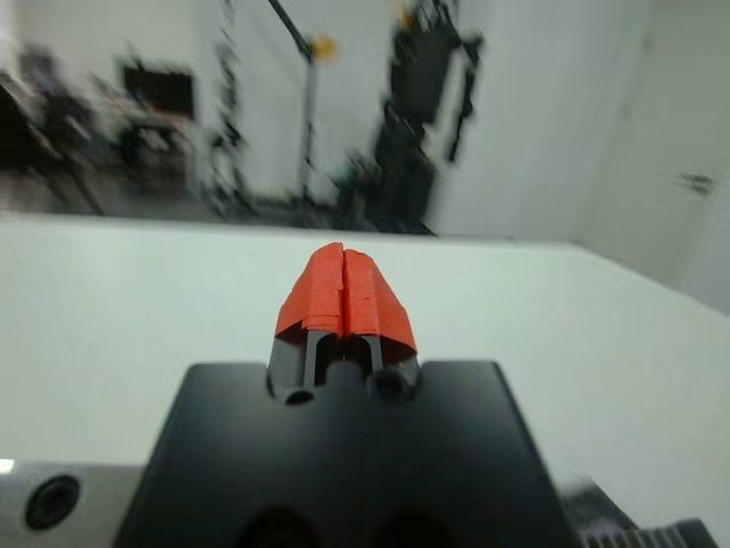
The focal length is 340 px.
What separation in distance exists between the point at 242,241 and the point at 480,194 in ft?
10.957

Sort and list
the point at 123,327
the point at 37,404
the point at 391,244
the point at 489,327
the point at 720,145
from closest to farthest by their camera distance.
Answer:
1. the point at 37,404
2. the point at 123,327
3. the point at 489,327
4. the point at 391,244
5. the point at 720,145

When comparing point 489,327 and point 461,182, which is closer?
point 489,327

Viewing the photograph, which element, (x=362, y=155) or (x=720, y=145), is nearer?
(x=720, y=145)

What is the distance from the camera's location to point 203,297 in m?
0.400

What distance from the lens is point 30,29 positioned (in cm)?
313.1

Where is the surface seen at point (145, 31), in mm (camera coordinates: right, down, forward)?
(-1932, -2489, 3304)

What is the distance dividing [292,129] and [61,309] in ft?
12.419

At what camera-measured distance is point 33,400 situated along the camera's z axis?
241 mm

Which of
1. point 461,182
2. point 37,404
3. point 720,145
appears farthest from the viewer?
point 461,182

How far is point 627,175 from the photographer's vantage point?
307.8 centimetres

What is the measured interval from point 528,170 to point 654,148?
95.7cm

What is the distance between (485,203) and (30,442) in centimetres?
375.3

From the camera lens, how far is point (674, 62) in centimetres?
264.4

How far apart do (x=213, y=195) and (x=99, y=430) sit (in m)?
3.630

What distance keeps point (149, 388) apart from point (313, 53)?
390.7 cm

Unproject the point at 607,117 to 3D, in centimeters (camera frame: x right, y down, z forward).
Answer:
(247.8, -158.9, 318.1)

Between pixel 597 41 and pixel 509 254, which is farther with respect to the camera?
pixel 597 41

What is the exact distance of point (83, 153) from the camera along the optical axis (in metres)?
3.604

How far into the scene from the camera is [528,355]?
40.0 cm

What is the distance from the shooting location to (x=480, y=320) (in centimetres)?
45.8

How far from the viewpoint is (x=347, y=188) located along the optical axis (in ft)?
12.887

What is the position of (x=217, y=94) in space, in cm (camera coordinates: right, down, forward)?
(-123.6, -188.6, 336.7)
